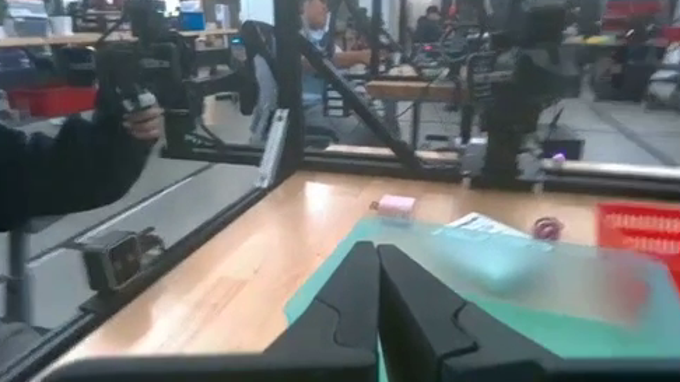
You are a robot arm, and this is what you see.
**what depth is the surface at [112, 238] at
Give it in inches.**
16.8 in.

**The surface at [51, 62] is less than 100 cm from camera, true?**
No.

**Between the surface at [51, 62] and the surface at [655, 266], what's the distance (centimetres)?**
323.1 cm.

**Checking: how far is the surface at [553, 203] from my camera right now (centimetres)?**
67.6 cm.

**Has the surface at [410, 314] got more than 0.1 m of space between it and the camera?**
No.

